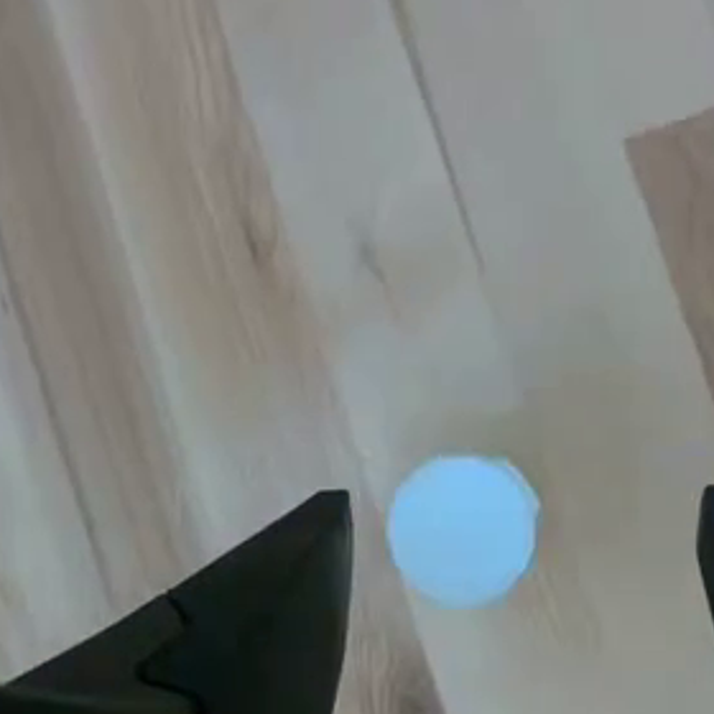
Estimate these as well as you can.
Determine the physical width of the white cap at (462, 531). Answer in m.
I'd put it at 0.026 metres.
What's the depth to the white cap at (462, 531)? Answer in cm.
Looks like 14.6 centimetres.
